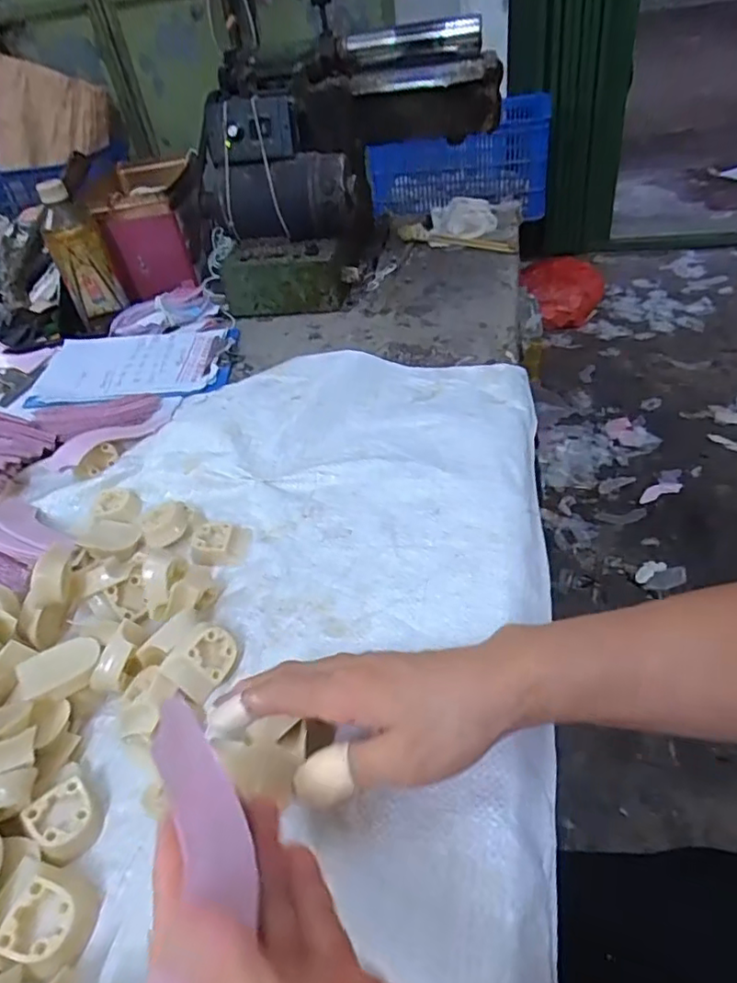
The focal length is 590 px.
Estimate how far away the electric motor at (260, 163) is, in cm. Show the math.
Edges: (202, 177), (355, 178)
True span ≈ 18.7 cm
Apparent span = √((355 − 202)² + (178 − 177)²) = 153 px
Depth = focal length × true span ÷ apparent span = 590 × 18.7 ÷ 153 = 72.1 cm
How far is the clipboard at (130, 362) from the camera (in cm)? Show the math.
Edges: (29, 392), (226, 375)
True span ≈ 23.3 cm
Apparent span = √((226 − 29)² + (392 − 375)²) = 198 px
Depth = focal length × true span ÷ apparent span = 590 × 23.3 ÷ 198 = 69.4 cm
